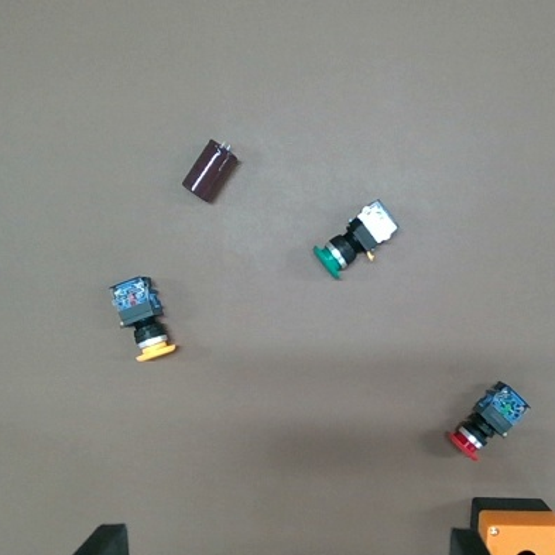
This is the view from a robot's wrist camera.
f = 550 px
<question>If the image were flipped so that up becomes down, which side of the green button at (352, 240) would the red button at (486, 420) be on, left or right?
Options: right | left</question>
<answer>right</answer>
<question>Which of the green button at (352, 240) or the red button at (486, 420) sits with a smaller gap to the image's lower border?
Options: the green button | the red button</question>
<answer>the red button</answer>
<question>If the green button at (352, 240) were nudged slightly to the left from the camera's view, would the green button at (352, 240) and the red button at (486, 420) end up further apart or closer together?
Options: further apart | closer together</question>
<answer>further apart</answer>
